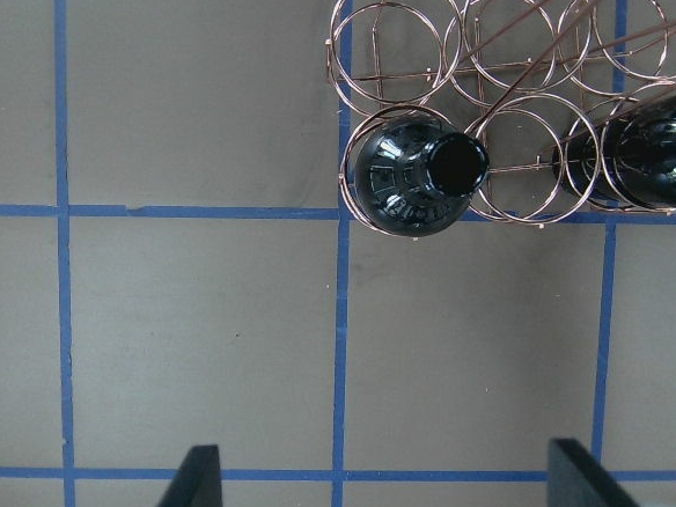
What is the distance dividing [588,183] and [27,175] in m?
0.460

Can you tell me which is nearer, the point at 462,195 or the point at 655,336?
the point at 462,195

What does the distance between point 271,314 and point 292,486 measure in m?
0.161

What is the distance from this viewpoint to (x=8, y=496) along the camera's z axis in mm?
490

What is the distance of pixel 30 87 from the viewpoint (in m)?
0.456

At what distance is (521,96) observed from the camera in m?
0.459

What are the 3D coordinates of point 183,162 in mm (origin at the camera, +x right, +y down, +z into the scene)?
(-133, -78, 463)

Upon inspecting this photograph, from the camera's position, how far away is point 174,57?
45.5 cm

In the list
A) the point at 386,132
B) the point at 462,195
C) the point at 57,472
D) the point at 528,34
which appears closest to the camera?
the point at 462,195

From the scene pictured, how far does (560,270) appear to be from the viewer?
1.549 ft

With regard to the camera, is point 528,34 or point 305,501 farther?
point 305,501

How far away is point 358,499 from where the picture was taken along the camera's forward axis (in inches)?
19.33

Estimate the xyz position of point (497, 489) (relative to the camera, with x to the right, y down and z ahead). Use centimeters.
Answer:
(14.7, 21.7, 49.0)

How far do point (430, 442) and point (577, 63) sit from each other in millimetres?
346

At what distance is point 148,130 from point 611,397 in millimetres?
475

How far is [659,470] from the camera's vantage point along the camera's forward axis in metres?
0.489

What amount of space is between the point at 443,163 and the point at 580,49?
1.066 feet

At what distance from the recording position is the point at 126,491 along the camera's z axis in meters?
0.490

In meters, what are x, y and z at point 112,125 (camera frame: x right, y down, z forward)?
(-0.193, -0.110, 0.460)

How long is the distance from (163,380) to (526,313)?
329 mm

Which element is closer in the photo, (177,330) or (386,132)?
(386,132)

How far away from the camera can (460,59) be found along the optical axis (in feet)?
1.352

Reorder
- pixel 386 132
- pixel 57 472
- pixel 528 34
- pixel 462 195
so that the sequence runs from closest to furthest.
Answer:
pixel 462 195
pixel 386 132
pixel 528 34
pixel 57 472
